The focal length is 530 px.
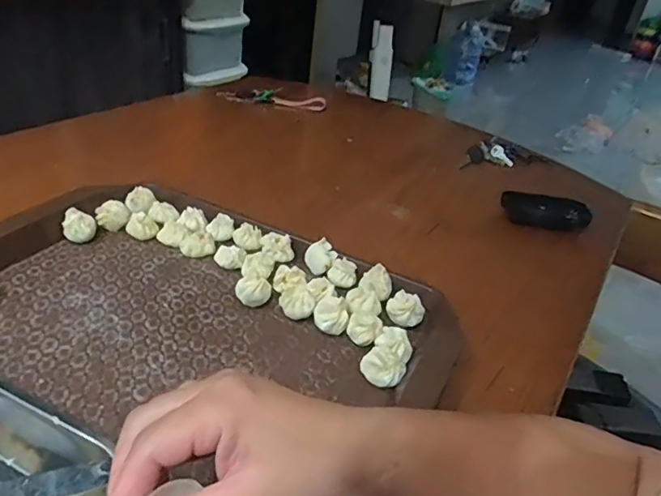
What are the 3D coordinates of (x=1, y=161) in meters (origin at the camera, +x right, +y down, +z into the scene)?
(-0.386, -0.101, 0.626)

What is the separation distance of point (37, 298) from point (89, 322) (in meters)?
0.058

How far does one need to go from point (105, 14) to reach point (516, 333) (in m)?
1.543

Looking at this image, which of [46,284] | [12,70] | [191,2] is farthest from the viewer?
[191,2]

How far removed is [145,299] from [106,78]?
1377 millimetres

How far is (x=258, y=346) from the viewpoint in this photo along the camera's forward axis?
1.436 feet

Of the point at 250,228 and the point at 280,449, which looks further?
the point at 250,228

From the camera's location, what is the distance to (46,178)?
657mm

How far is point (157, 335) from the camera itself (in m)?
0.432

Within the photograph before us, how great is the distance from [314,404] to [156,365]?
18.6 centimetres

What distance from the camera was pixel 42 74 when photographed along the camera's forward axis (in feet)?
4.613

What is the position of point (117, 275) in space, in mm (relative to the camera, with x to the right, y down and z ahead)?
(-196, 26, 492)

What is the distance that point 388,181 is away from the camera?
2.815 ft

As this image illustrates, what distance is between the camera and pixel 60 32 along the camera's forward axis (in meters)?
1.442

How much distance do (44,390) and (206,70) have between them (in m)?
1.741

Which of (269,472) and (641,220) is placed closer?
(269,472)

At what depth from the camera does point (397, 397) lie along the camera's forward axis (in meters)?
0.417

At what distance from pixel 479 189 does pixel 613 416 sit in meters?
0.454

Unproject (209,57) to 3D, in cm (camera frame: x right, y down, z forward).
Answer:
(-43.8, -68.8, 193.6)

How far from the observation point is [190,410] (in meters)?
0.233

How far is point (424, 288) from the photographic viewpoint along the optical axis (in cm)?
51.6

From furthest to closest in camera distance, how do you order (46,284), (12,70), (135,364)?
1. (12,70)
2. (46,284)
3. (135,364)

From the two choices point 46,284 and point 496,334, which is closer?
point 46,284
